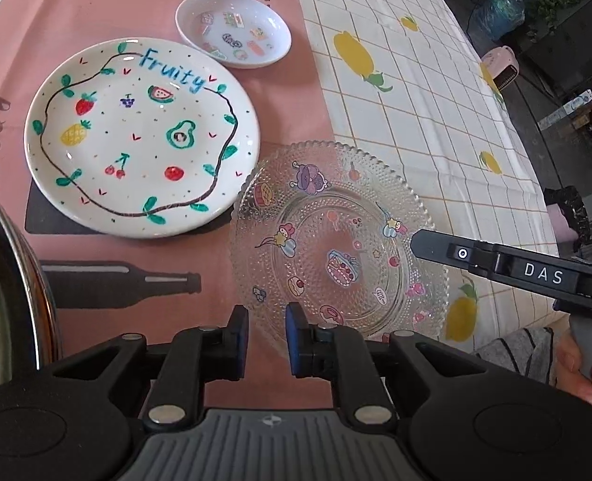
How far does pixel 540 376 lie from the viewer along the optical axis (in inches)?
7.82

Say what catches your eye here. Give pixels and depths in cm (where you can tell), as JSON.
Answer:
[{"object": "glass plate", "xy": [336, 239]}, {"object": "small white dish", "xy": [234, 30], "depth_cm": 25.5}, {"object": "fruit plate", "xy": [142, 136], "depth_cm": 19.1}, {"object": "tablecloth", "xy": [411, 112], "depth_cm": 33.9}]

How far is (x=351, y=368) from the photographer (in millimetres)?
79

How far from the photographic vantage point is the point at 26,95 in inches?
6.49

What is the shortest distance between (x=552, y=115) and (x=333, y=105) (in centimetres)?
300.7

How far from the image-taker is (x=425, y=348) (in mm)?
90

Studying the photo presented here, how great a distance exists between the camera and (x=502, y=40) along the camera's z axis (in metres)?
2.076

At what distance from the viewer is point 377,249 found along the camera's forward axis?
0.208 metres

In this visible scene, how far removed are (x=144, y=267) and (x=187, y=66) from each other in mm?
143

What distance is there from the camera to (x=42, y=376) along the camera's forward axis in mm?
60

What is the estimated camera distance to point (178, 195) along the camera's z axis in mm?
192

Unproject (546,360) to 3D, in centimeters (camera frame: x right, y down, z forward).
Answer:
(19.4, 9.3, 20.9)

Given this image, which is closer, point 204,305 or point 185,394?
point 185,394

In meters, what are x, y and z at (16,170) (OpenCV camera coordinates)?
(-0.161, -0.039, 0.153)

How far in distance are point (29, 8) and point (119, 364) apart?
29.8 cm

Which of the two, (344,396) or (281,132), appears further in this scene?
(281,132)

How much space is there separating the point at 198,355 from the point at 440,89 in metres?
0.433

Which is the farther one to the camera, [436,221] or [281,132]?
[436,221]
